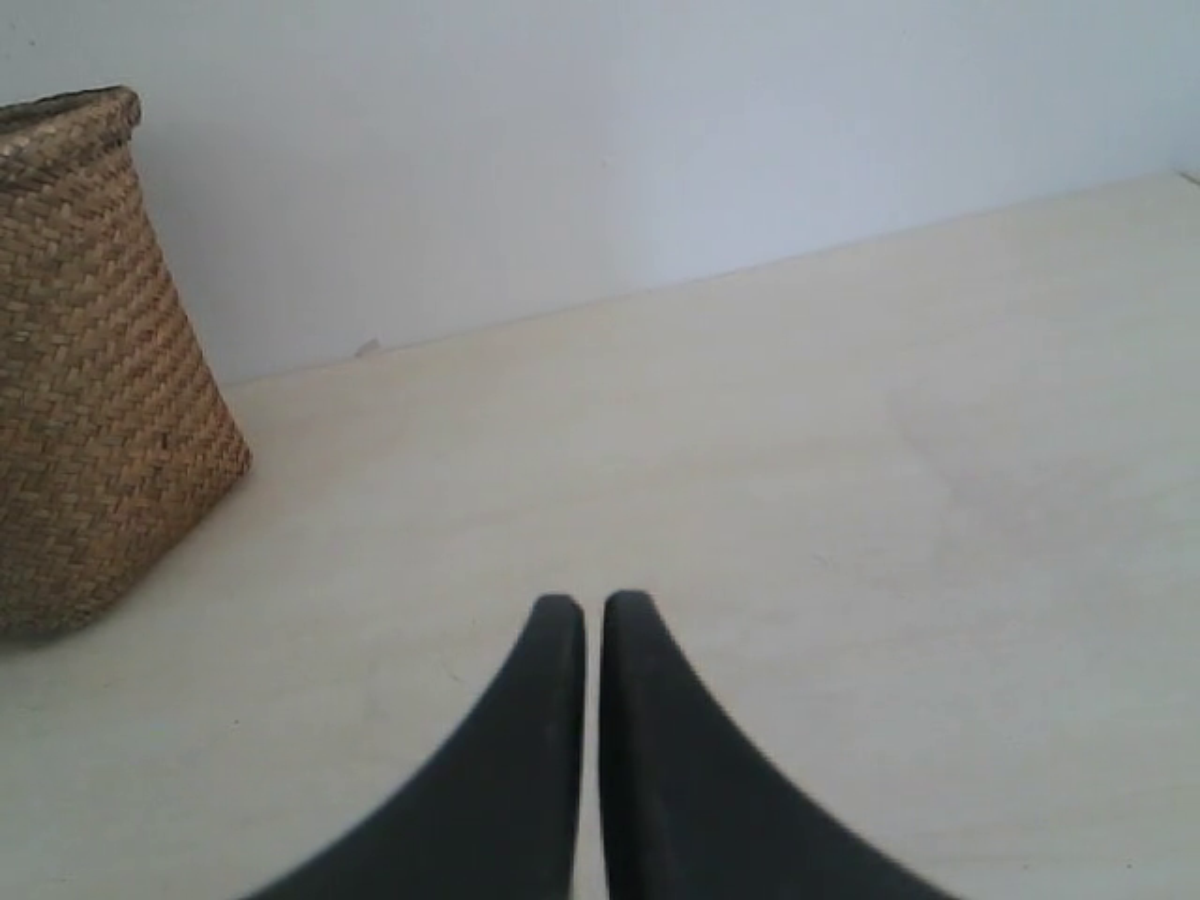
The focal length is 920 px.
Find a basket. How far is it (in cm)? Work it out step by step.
Pixel: (92, 357)
Edges: (125, 87), (125, 593)
Span in pixels = 593 - 87 = 506 px
Physical span ≈ 27.9 cm
Depth = focal length * physical span / span in pixels = 920 * 27.9 / 506 = 50.7 cm
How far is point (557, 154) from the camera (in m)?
0.651
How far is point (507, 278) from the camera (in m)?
0.700
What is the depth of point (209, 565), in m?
0.522
